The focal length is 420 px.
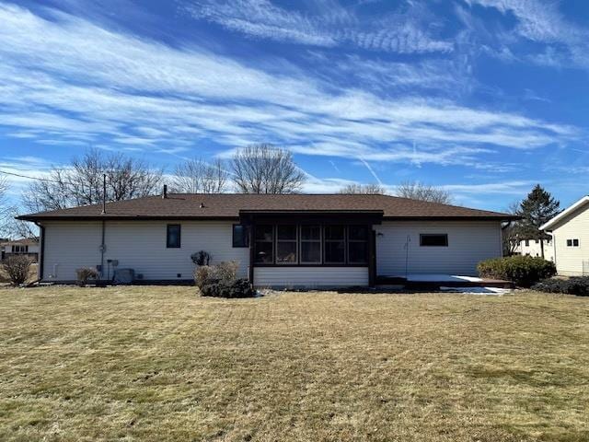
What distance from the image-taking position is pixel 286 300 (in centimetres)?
1165

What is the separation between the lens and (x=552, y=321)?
8.62 m

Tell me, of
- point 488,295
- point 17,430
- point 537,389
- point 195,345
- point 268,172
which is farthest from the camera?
point 268,172

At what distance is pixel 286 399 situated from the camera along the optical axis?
4410mm

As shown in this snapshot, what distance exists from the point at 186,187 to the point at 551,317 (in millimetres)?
32706

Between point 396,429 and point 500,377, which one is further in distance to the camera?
point 500,377

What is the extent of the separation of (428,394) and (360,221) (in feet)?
33.6

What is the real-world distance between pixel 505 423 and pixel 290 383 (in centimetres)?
221

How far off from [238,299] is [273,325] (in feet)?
13.4

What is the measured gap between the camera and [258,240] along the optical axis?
14.8 m

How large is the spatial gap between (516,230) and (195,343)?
151 feet

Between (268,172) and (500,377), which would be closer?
(500,377)

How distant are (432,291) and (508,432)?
10570 mm

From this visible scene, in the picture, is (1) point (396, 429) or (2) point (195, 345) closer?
(1) point (396, 429)

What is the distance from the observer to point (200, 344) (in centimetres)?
652

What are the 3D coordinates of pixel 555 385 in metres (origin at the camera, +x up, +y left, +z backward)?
(-1.90, -3.02, -4.87)

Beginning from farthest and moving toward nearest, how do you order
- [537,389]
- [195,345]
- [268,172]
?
[268,172]
[195,345]
[537,389]

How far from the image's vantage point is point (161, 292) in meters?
13.6

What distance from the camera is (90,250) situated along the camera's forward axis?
55.6 ft

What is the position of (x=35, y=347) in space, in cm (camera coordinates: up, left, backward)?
(-191, 391, -635)

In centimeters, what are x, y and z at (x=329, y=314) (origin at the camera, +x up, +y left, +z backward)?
(-207, -77, -935)

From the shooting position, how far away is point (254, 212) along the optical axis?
46.8 feet

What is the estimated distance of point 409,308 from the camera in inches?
404
